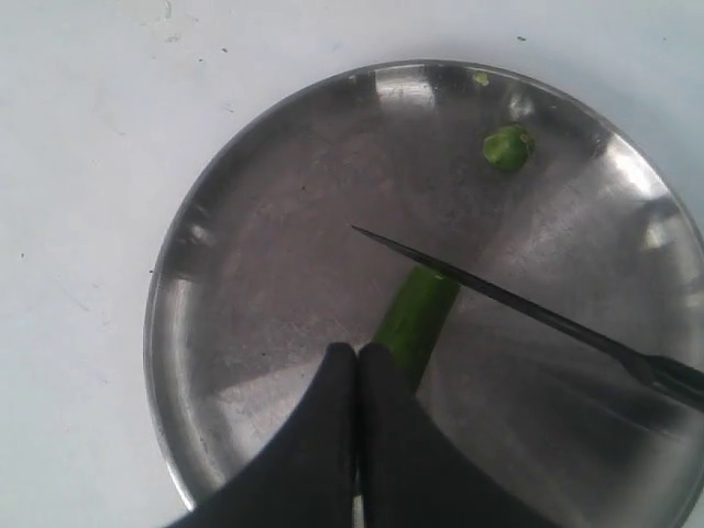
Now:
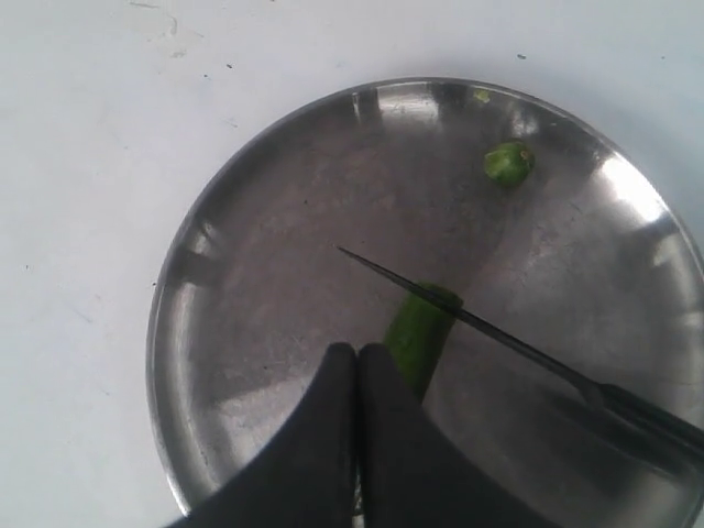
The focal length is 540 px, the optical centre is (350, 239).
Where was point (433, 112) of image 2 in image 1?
[432, 96]
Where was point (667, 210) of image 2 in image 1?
[668, 192]
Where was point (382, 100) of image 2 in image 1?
[380, 83]
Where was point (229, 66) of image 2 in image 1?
[224, 50]
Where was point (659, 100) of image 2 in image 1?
[660, 82]
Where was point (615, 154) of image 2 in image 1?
[615, 137]
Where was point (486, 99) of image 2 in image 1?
[485, 82]
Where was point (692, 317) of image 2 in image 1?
[693, 298]
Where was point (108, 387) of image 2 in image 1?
[106, 375]
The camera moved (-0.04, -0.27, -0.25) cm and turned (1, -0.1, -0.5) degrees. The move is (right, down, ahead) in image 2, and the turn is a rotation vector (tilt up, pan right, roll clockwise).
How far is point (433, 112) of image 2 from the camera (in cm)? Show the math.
In image 1: (432, 96)
Lens distortion: small
With the camera's turn undone = (432, 96) rotated by (-1, 0.1, 0.5) degrees = (434, 107)
Parallax in y = 107 − 112 = -5 px, too small to triangulate
Depth ≈ 28.8 cm
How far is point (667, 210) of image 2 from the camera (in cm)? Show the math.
In image 1: (668, 192)
Lens distortion: small
With the camera's turn undone = (668, 192) rotated by (-1, 0.1, 0.5) degrees = (669, 204)
Parallax in y = 204 − 210 = -6 px, too small to triangulate
Depth ≈ 27.0 cm
